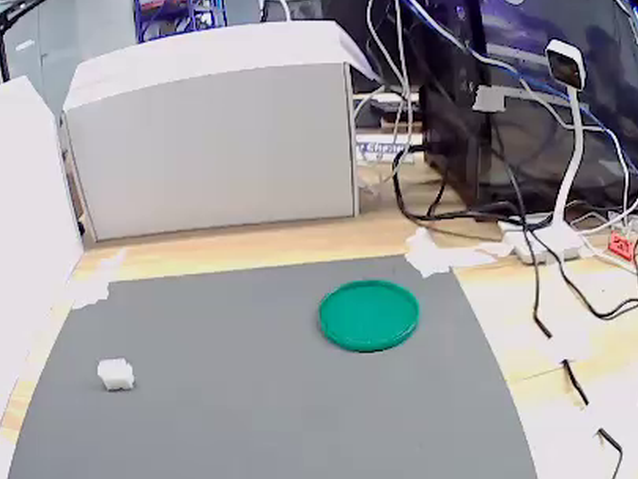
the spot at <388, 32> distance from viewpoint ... 53 centimeters
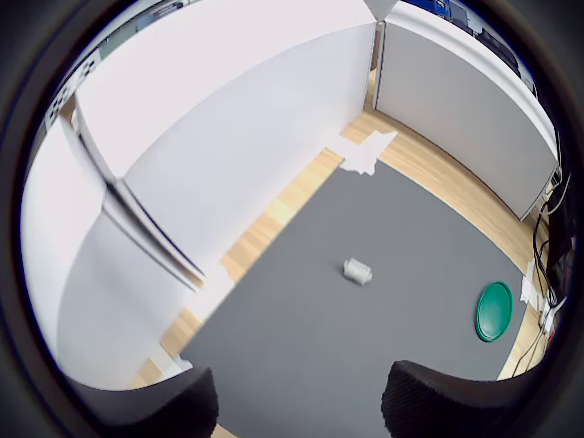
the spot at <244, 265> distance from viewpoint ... 30 centimeters
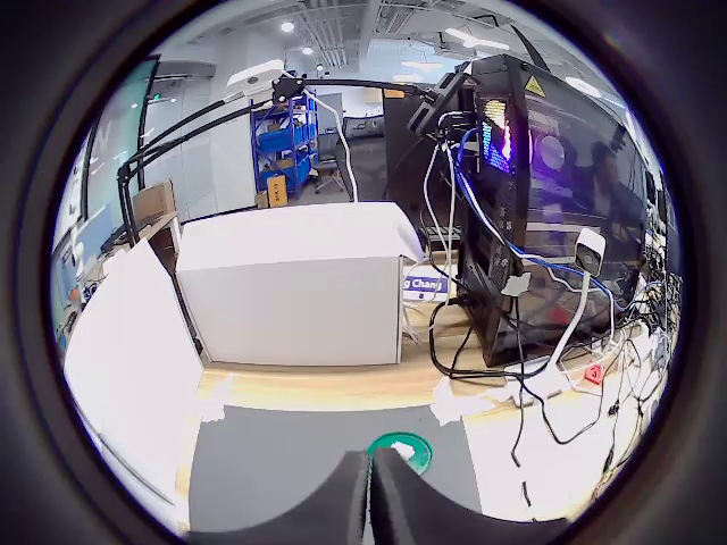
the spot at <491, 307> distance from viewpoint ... 46 centimeters
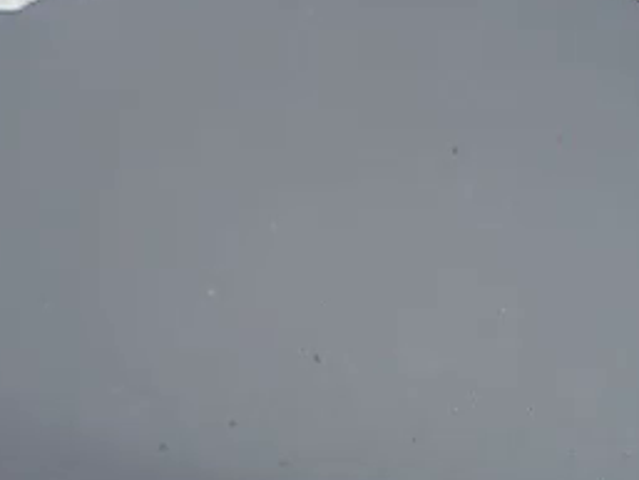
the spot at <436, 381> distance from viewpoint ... 12 centimeters
